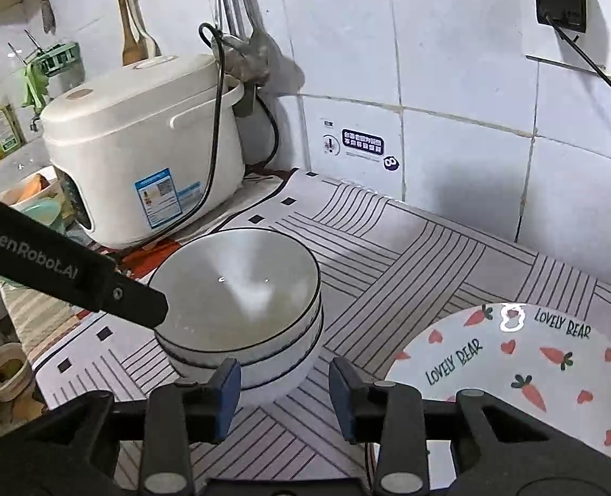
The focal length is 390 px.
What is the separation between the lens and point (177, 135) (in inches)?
17.08

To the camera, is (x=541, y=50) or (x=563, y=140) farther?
(x=563, y=140)

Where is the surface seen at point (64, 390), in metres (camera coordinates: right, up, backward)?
(-0.235, -0.136, -0.321)

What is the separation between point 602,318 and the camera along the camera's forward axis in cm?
29.9

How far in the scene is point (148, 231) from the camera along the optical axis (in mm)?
462

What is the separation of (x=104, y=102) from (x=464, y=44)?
372mm

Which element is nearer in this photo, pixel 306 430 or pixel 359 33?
pixel 306 430

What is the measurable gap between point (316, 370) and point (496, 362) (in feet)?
0.468

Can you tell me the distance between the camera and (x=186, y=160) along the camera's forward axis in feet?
1.496

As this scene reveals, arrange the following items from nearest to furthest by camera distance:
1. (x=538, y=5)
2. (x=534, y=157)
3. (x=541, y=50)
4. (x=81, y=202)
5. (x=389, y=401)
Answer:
(x=389, y=401)
(x=538, y=5)
(x=541, y=50)
(x=534, y=157)
(x=81, y=202)

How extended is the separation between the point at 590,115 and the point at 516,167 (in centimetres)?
10.2

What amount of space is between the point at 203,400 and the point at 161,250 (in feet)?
1.404

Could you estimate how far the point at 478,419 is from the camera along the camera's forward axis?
0.249 feet

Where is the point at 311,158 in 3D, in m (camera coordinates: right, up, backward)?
(0.009, 0.128, -0.565)

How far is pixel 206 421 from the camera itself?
0.286ft

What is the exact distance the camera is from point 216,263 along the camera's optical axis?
0.302 meters

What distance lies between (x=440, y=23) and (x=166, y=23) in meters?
0.491

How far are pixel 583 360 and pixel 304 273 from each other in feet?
0.723

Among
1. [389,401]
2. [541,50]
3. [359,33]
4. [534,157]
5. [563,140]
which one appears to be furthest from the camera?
[359,33]

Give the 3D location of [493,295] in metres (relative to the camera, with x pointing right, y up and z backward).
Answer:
(0.177, -0.042, -0.346)

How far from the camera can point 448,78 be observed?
0.362m

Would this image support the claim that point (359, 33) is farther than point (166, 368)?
Yes

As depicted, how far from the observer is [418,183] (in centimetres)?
46.3
